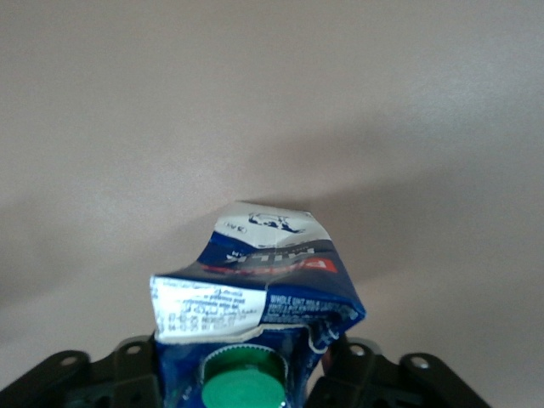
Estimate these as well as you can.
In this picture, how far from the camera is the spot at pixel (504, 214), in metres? 0.291 metres
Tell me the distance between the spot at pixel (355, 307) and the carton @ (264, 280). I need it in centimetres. 2.7 centimetres
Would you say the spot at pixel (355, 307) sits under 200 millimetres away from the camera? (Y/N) Y
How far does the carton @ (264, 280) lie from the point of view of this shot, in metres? 0.095 metres
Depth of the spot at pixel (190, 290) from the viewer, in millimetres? 88 millimetres
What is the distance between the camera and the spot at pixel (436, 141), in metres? 0.283 metres
